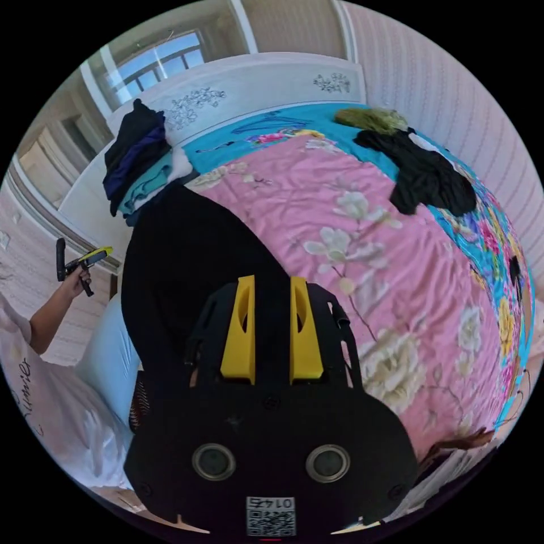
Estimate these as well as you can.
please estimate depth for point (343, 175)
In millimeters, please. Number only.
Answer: 387
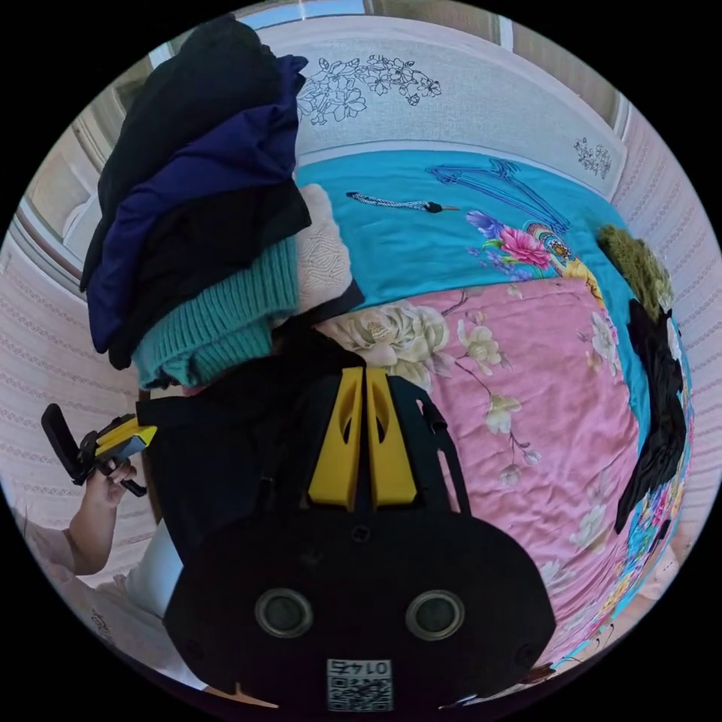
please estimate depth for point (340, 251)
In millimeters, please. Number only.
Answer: 219
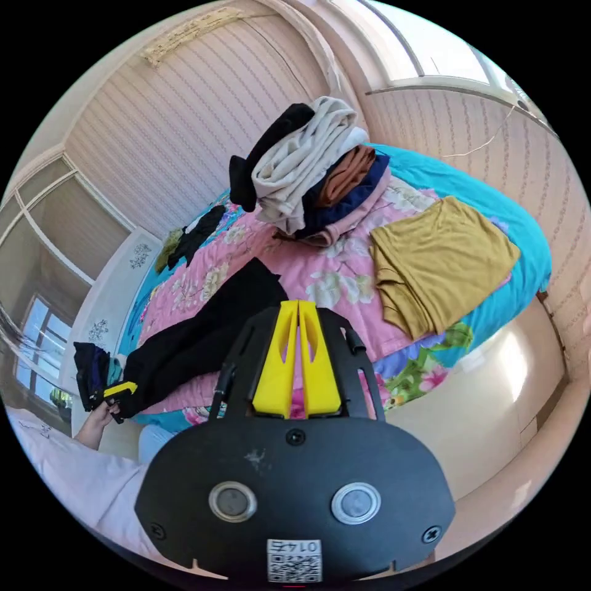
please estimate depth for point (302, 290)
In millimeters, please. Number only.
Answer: 429
